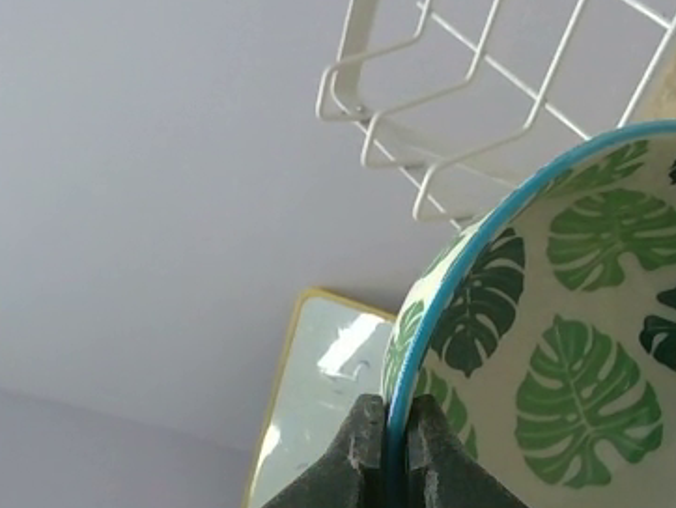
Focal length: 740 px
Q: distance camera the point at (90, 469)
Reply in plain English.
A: 75.5 cm from the camera.
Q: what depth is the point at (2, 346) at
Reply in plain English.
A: 76.6 cm from the camera.
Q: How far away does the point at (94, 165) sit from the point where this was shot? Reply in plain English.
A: It's about 62.7 cm away.
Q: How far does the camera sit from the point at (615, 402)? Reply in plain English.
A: I'd estimate 18.4 cm.
